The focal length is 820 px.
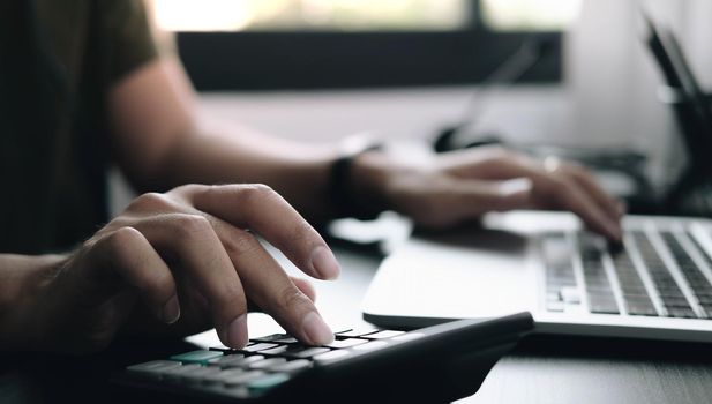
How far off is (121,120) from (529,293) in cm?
72

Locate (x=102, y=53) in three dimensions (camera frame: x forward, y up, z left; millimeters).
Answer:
(1092, 197, 338)

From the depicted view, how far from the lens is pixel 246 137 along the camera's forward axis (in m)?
1.07

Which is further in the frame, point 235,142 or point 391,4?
point 391,4

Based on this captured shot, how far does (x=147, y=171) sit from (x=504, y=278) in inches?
24.8

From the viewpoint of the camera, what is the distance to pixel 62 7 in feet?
3.35

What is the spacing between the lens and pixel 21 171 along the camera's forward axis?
3.26 feet

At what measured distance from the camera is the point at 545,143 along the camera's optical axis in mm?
1292

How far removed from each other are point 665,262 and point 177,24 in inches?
48.4

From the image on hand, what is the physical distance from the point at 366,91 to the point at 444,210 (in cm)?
80

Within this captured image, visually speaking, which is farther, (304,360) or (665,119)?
(665,119)

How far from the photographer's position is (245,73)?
5.26 ft

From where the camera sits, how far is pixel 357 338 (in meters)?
0.41

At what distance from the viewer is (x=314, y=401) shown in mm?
342

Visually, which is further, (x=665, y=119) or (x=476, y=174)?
(x=665, y=119)

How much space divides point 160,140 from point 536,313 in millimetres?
707

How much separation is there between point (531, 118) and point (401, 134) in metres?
0.24

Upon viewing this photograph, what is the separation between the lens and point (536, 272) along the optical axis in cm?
62

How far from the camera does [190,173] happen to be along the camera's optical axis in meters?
1.04

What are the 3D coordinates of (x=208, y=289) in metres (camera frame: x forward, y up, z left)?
(0.43, -0.05, 0.08)

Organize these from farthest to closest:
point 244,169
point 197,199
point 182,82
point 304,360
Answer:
point 182,82, point 244,169, point 197,199, point 304,360

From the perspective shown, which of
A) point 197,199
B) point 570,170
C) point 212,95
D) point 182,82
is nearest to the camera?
point 197,199

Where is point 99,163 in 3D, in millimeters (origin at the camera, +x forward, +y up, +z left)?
(1202, 57, 375)
